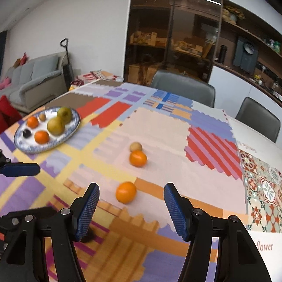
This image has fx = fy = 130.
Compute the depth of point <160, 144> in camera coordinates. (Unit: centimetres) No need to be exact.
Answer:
33 cm.
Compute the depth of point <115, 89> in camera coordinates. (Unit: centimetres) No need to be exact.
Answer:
60 cm.
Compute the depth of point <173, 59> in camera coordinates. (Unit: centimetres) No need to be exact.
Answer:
113 cm.
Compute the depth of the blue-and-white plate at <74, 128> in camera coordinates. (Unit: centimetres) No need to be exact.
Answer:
32 cm.
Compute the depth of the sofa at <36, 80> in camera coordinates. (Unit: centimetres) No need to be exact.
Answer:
128 cm.
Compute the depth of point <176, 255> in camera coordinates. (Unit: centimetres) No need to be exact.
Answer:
14 cm.
